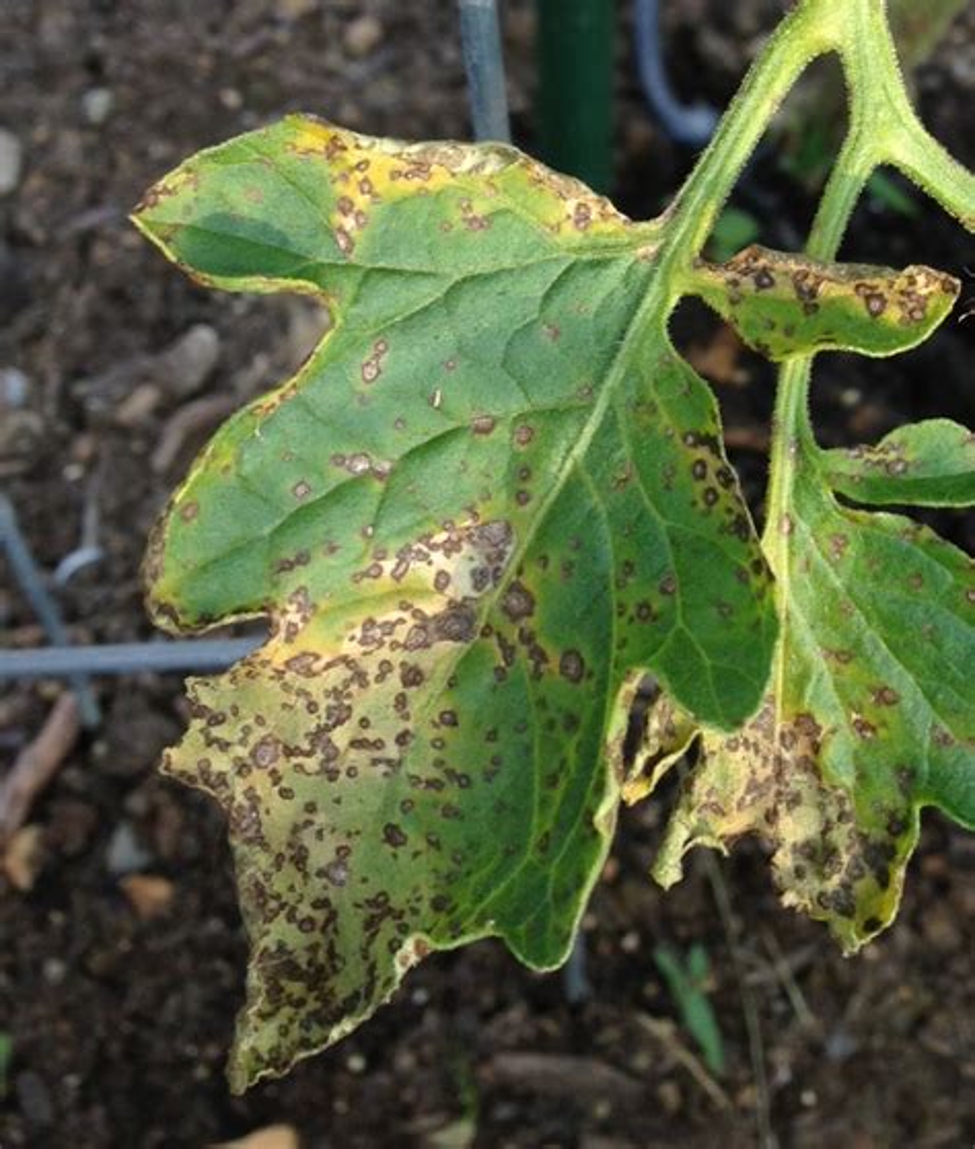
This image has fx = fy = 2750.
farther item, the green seedling at pixel (694, 999) vs the tomato leaf at pixel (449, 545)	the green seedling
the tomato leaf at pixel (449, 545)_width	62 mm
point-to-point distance the tomato leaf at pixel (449, 545)–the green seedling at pixel (694, 999)	158 mm
